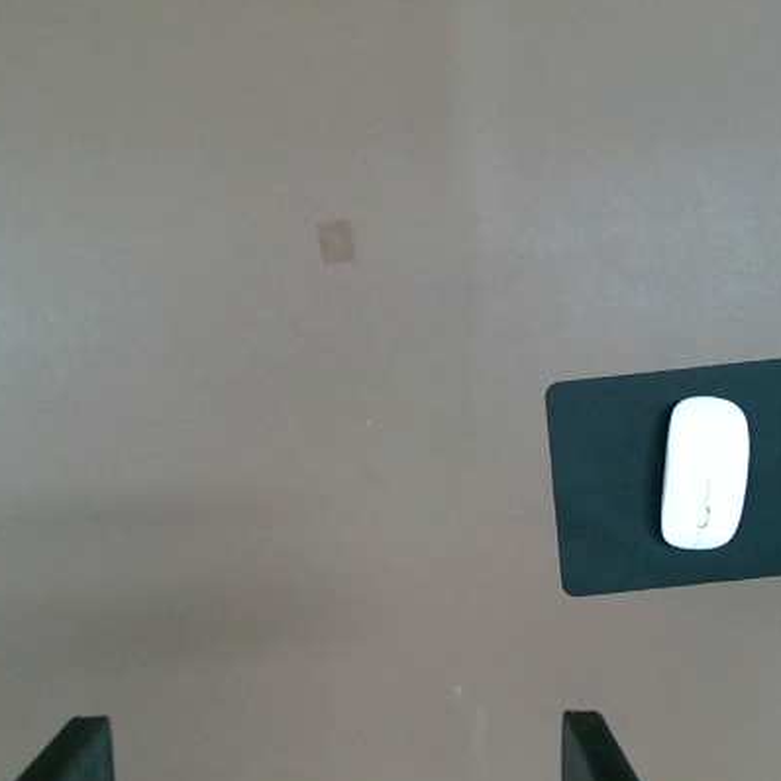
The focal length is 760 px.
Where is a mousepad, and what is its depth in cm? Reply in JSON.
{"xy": [607, 422], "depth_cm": 56.0}
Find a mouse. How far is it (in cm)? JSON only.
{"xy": [707, 440], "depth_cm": 54.5}
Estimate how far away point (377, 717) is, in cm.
59.1
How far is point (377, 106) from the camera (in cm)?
53.6
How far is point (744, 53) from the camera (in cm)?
52.7
